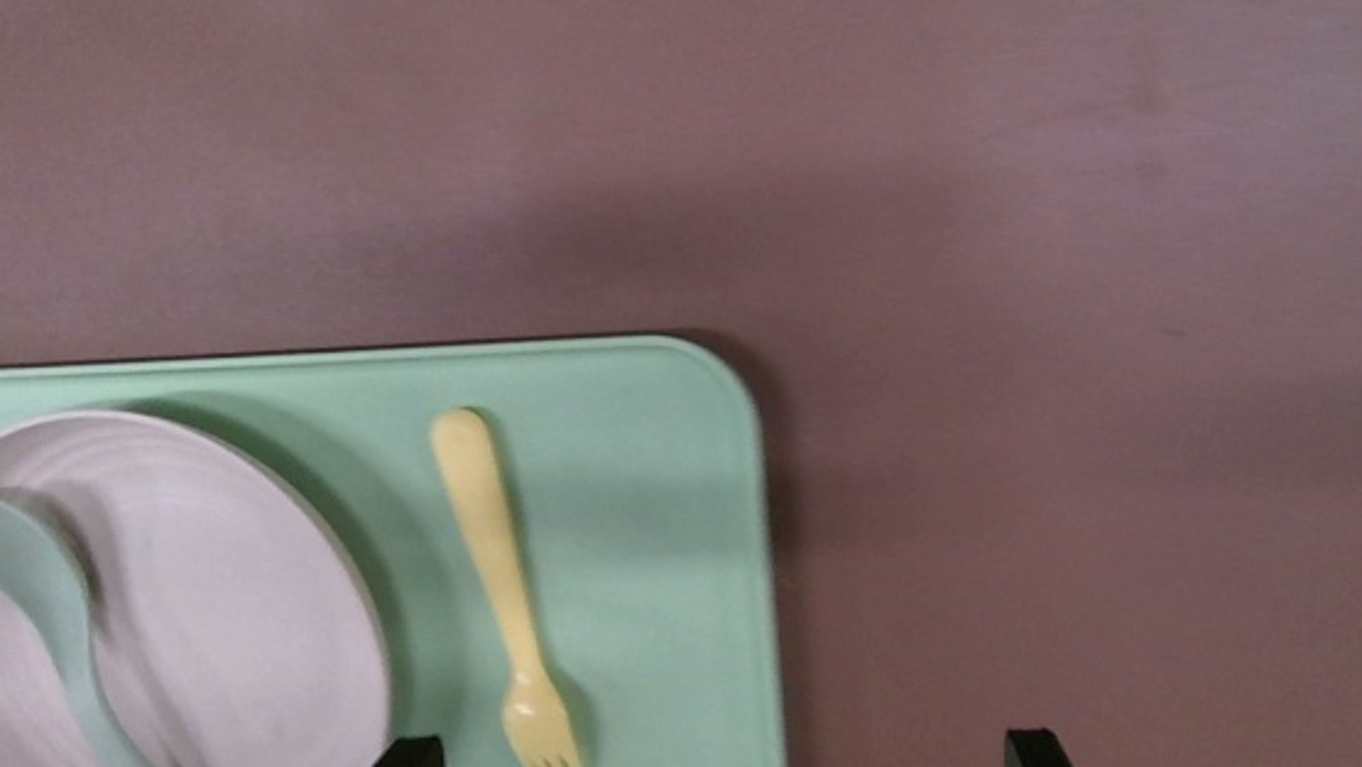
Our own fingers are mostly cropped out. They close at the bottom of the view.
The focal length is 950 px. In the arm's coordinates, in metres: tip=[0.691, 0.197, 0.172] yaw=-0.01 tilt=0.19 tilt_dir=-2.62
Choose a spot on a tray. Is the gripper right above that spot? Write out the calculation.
Tray: pixel (662, 545)
Spot straight below the gripper: (832, 471)
Gap right in the image ≈ -0.061 m
Gap up in the image ≈ -0.029 m
Image right, in the arm's axes = (cos(yaw), sin(yaw)) = (cos(-0.01), sin(-0.01)) = (1.000, -0.010)
Image up, in the arm's axes = (-sin(yaw), cos(yaw)) = (0.010, 1.000)
Move = gap right × image right + gap up × image up = -0.061 × (1.000, -0.010) + (-0.029) × (0.010, 1.000) = (-0.061, -0.028) m
Goal = tip + move = (0.691, 0.197) + (-0.061, -0.028) = (0.630, 0.169) m
Length of the move = √((-0.061)² + (-0.028)²) = 0.067 m
Lined up (within 0.02 m)? 0.067 ≥ 0.02, so no
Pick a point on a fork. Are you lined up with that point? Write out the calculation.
Fork: pixel (508, 601)
Spot straight below the gripper: (832, 471)
Gap right in the image ≈ -0.120 m
Gap up in the image ≈ -0.052 m
Image right, in the arm's axes = (cos(yaw), sin(yaw)) = (cos(-0.01), sin(-0.01)) = (1.000, -0.010)
Image up, in the arm's axes = (-sin(yaw), cos(yaw)) = (0.010, 1.000)
Move = gap right × image right + gap up × image up = -0.120 × (1.000, -0.010) + (-0.052) × (0.010, 1.000) = (-0.121, -0.051) m
Goal = tip + move = (0.691, 0.197) + (-0.121, -0.051) = (0.570, 0.146) m
Length of the move = √((-0.121)² + (-0.051)²) = 0.131 m
Lined up (within 0.02 m)? 0.131 ≥ 0.02, so no
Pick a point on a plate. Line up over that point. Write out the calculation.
Plate: pixel (219, 640)
Spot straight below the gripper: (832, 471)
Gap right in the image ≈ -0.244 m
Gap up in the image ≈ -0.075 m
Image right, in the arm's axes = (cos(yaw), sin(yaw)) = (cos(-0.01), sin(-0.01)) = (1.000, -0.010)
Image up, in the arm's axes = (-sin(yaw), cos(yaw)) = (0.010, 1.000)
Move = gap right × image right + gap up × image up = -0.244 × (1.000, -0.010) + (-0.075) × (0.010, 1.000) = (-0.245, -0.073) m
Goal = tip + move = (0.691, 0.197) + (-0.245, -0.073) = (0.446, 0.124) m
Length of the move = √((-0.245)² + (-0.073)²) = 0.256 m
Lined up already (within 0.02 m)? 0.256 ≥ 0.02, so no
